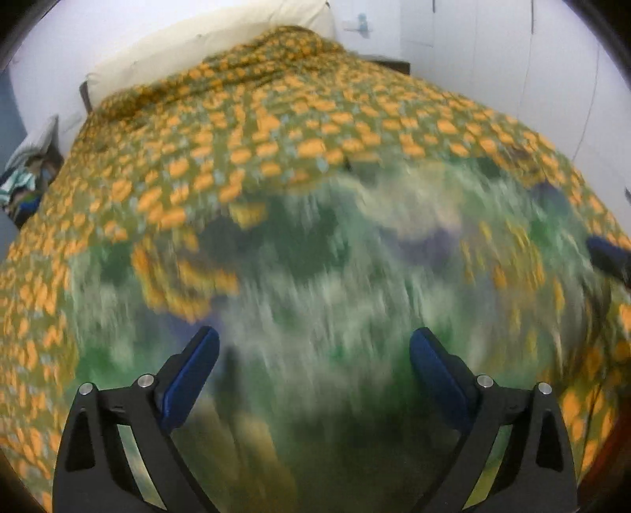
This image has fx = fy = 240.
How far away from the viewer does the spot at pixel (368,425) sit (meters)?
Approximately 0.102 m.
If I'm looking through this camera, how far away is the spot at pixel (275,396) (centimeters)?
Approximately 11.4 cm.
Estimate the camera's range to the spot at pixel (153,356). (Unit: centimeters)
Approximately 12.2 cm.
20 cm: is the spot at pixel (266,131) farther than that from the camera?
Yes.
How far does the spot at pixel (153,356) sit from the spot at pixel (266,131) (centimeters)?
Approximately 44.2 cm.
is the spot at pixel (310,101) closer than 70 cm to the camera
Yes.
